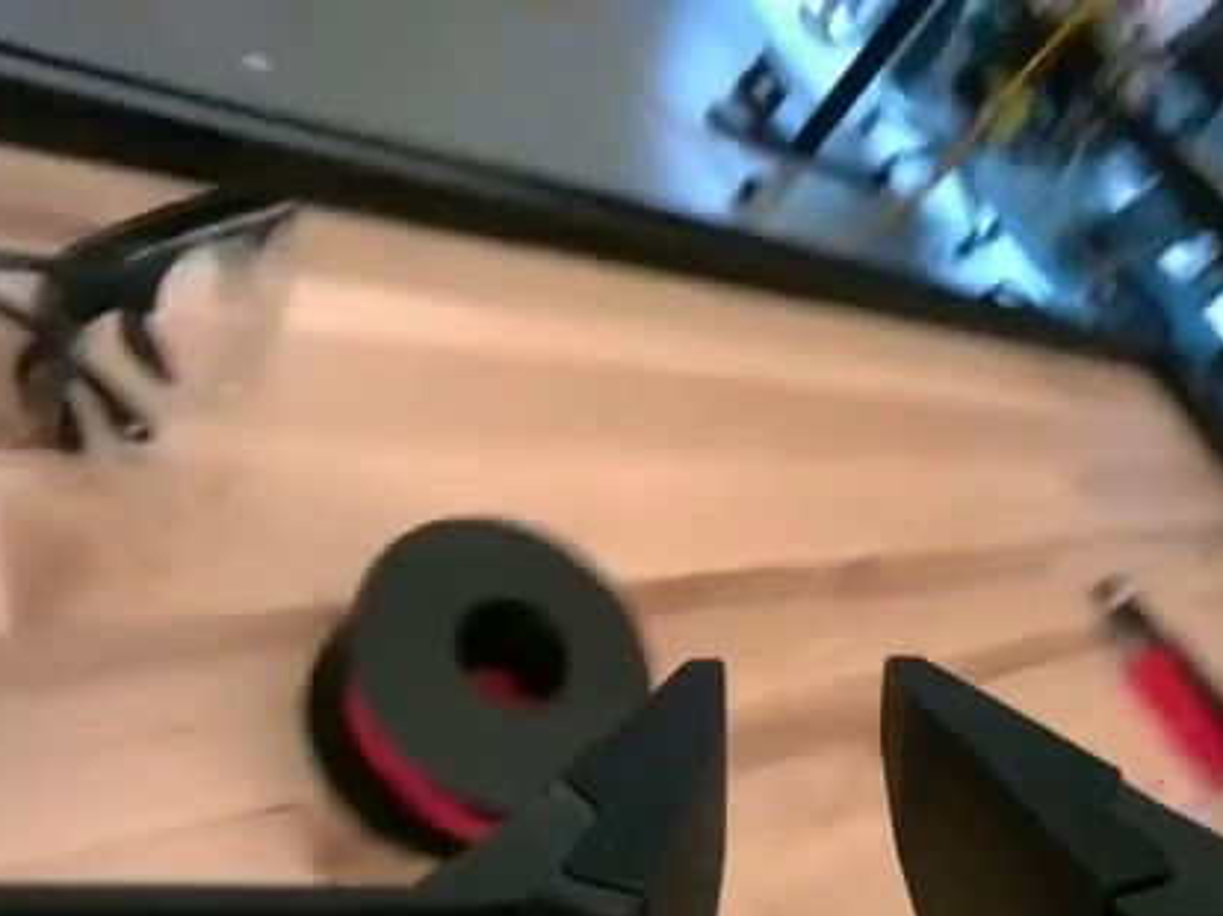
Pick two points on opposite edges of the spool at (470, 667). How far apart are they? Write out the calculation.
Real span ≈ 6.9 cm
Edges: (340, 798), (578, 560)
Span in the image = √((578 - 340)² + (798 - 560)²) = 337 px
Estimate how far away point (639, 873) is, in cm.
6.0
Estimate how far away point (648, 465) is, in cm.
32.2
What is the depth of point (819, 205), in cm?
283.8
